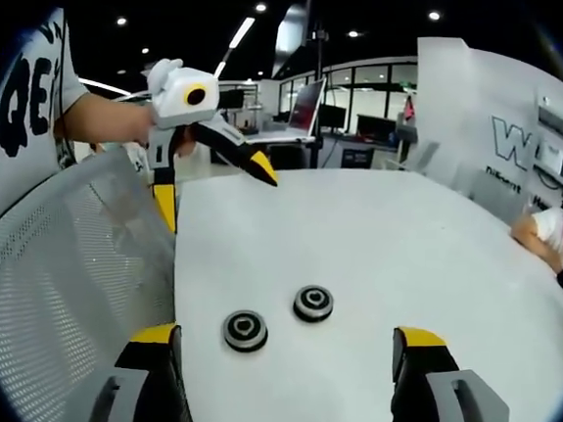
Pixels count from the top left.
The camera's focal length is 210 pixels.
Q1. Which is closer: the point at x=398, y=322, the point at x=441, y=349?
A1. That's the point at x=441, y=349.

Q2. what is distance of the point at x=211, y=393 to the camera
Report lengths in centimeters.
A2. It's about 11.7cm away.

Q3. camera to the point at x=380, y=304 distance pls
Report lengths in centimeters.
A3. I'd say 21.1cm.

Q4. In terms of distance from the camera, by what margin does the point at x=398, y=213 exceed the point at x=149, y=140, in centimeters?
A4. Estimated 25.4cm.

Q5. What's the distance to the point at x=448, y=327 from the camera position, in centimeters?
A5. 16.3cm or so.

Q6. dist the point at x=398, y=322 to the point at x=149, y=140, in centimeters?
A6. 35.2cm

